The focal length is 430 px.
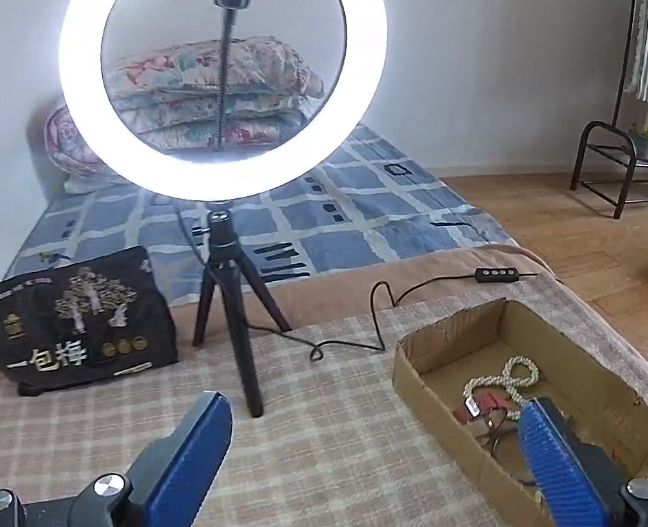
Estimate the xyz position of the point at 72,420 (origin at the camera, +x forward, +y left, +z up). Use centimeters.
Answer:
(38.7, 28.3, -16.6)

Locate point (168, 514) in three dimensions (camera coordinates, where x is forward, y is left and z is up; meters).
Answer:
(0.075, 0.035, -0.052)

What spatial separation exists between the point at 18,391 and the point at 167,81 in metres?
0.758

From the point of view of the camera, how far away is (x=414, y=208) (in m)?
0.846

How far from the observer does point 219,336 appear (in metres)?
0.507

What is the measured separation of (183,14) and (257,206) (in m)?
0.903

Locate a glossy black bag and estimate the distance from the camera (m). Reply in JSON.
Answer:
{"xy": [76, 320], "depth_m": 0.405}

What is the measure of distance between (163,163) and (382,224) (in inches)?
20.35

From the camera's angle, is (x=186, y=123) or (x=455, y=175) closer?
(x=186, y=123)

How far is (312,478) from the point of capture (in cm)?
34.2

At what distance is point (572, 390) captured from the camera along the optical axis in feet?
1.260

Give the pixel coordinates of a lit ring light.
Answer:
(224, 44)

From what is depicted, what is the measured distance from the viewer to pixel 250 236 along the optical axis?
0.755 meters

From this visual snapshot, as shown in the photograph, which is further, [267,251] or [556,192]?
[556,192]

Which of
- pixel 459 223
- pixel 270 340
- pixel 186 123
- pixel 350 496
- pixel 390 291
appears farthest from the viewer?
pixel 186 123

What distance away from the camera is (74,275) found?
1.276 ft

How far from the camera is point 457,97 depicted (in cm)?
165.7

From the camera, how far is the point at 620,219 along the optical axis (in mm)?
1518

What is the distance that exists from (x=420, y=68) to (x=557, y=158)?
0.931m
